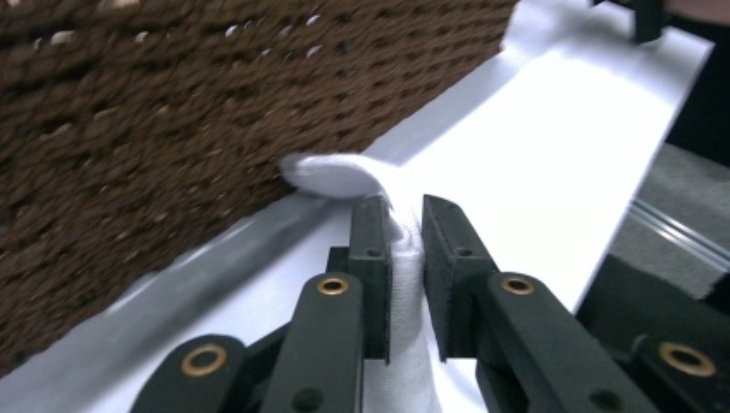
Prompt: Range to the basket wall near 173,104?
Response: 11.9 cm.

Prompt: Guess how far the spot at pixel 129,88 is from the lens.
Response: 10.5 cm.

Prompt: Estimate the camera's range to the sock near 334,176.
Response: 16.5 cm.

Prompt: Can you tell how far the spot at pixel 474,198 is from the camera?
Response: 20.9 cm.

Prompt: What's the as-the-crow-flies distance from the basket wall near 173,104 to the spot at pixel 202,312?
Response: 8.5 cm.

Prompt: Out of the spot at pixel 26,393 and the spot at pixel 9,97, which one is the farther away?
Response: The spot at pixel 26,393.

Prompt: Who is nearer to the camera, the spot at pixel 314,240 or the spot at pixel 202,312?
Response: The spot at pixel 202,312.

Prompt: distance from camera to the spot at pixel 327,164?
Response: 16.0 cm.

